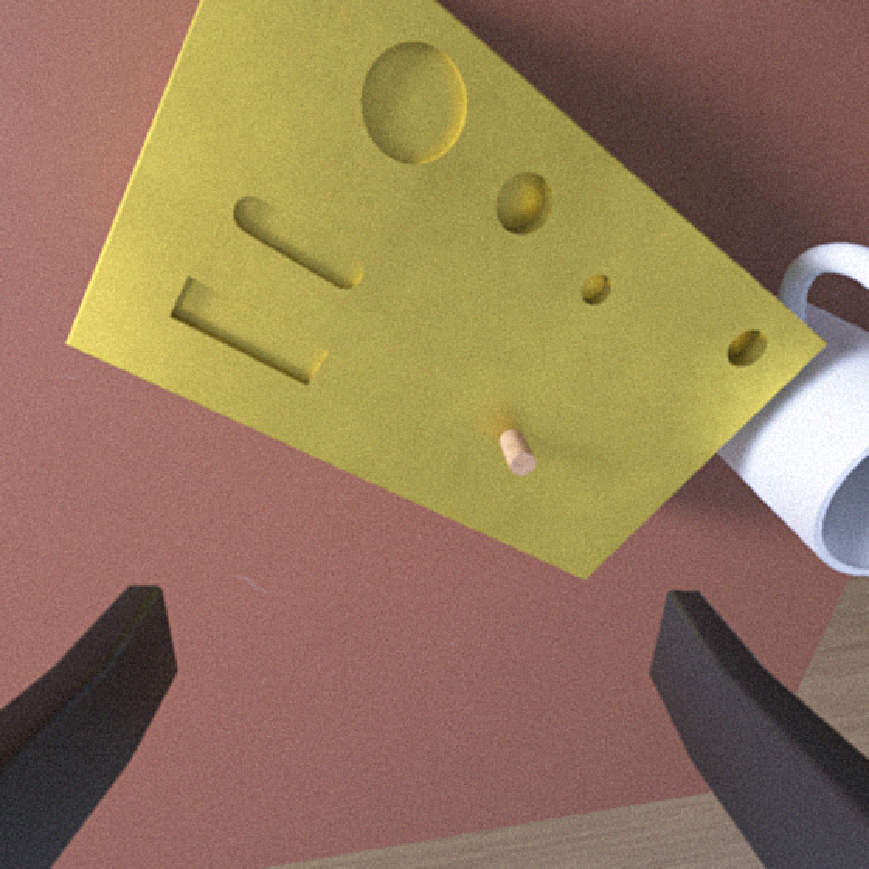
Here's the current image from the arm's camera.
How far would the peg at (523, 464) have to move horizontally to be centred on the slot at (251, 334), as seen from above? 9 cm
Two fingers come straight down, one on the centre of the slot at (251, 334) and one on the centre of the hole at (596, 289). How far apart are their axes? 10 cm
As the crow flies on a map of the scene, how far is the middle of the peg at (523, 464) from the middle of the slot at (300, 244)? 9 cm
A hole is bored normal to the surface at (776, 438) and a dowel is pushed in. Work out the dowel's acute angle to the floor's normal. 90°
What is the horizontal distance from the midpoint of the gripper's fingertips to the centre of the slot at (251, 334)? 4 cm
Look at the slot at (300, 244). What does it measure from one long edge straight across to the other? 1 cm
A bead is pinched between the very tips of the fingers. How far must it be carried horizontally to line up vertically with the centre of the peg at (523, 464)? 4 cm
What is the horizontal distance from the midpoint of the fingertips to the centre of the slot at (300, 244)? 5 cm
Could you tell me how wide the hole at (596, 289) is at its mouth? 1 cm
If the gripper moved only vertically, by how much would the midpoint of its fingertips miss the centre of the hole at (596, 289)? 7 cm
